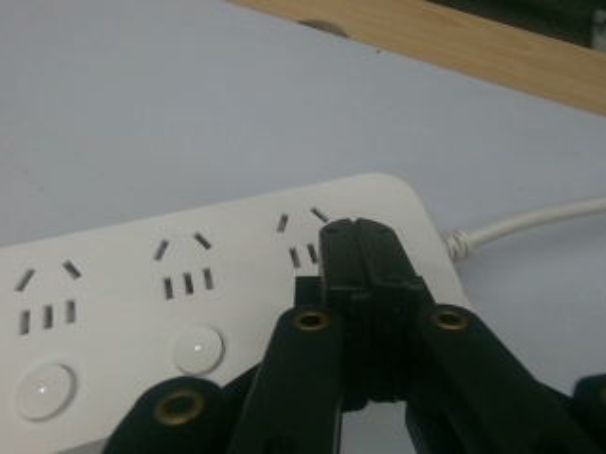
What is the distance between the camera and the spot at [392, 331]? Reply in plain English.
The z-distance from the camera to the spot at [392, 331] is 7.7 centimetres.

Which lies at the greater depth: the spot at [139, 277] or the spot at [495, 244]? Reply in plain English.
Between the spot at [139, 277] and the spot at [495, 244], the one lying at greater depth is the spot at [495, 244].

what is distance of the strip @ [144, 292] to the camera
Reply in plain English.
The strip @ [144, 292] is at a depth of 13.3 centimetres.

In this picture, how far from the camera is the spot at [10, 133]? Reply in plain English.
Measured from the camera, the spot at [10, 133] is 20.3 centimetres away.

